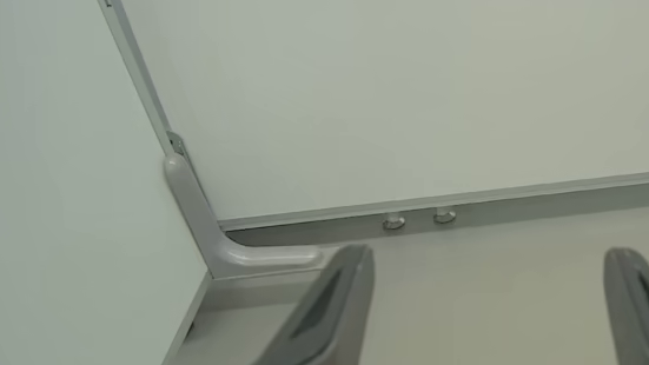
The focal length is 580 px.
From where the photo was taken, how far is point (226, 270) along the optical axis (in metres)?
0.841

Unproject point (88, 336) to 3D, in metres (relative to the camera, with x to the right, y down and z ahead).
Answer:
(-0.217, 0.147, 0.599)

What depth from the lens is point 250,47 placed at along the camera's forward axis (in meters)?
0.824

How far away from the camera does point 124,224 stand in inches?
26.92

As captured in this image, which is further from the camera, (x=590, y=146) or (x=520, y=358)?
(x=590, y=146)

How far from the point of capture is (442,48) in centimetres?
78.8

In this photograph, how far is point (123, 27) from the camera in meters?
0.806

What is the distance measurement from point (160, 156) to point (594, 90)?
0.587m

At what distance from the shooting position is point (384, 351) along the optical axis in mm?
754

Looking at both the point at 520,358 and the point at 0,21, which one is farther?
the point at 520,358

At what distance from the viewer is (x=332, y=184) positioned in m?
0.914

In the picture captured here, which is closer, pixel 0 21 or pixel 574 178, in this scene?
pixel 0 21

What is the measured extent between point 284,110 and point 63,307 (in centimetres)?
40.2

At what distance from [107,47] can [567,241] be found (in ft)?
2.175

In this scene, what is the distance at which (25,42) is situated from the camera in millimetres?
580

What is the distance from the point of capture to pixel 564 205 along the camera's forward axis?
0.931 m

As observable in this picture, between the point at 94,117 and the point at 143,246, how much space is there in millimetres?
149

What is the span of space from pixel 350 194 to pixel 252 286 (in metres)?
0.206

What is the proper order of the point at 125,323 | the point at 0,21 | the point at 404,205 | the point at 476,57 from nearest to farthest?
the point at 0,21
the point at 125,323
the point at 476,57
the point at 404,205

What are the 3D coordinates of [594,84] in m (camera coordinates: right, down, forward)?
(0.383, -0.146, 0.780)

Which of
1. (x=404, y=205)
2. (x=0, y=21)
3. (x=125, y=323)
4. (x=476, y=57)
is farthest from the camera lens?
(x=404, y=205)

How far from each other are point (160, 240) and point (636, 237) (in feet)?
2.210

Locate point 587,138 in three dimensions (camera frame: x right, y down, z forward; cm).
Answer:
(39.4, -7.1, 82.1)
